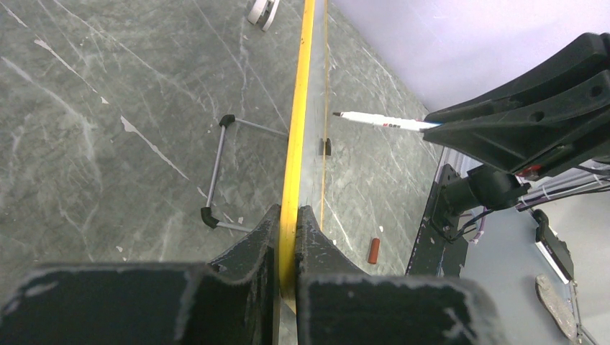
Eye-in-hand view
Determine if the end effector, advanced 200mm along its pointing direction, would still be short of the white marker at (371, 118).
no

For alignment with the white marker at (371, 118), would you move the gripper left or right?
right

